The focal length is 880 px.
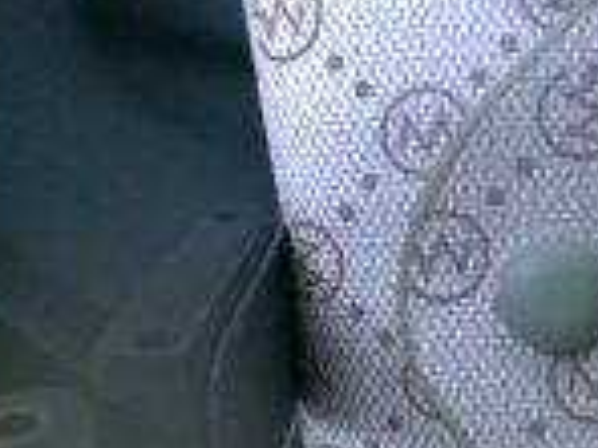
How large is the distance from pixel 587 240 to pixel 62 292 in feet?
0.60

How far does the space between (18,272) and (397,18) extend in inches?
7.59

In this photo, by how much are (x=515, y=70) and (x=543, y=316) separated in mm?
22

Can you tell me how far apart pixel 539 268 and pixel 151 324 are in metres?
0.03

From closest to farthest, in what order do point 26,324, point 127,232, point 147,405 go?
point 147,405 < point 127,232 < point 26,324

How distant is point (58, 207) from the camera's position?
9.51 inches

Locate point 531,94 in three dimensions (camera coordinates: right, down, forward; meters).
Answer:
(0.020, -0.011, 0.074)

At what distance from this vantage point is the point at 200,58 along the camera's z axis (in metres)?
0.21

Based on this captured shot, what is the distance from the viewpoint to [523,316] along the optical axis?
0.249ft

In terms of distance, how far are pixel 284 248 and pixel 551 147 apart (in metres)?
0.03

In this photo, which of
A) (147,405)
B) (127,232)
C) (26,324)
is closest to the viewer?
(147,405)

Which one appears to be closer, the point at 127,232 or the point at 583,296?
the point at 583,296

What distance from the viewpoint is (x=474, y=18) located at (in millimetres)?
75

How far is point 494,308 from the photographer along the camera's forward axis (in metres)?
0.08

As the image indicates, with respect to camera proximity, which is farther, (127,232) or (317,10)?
(127,232)

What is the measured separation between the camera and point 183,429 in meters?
0.07

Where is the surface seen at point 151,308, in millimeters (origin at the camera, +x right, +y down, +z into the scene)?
(-12, 7, 78)

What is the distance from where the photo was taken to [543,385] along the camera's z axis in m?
0.08

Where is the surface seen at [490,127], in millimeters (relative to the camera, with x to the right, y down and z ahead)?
(17, -8, 75)

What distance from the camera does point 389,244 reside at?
0.08 meters

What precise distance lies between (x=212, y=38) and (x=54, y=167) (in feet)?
0.20

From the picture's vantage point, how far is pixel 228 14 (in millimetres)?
208
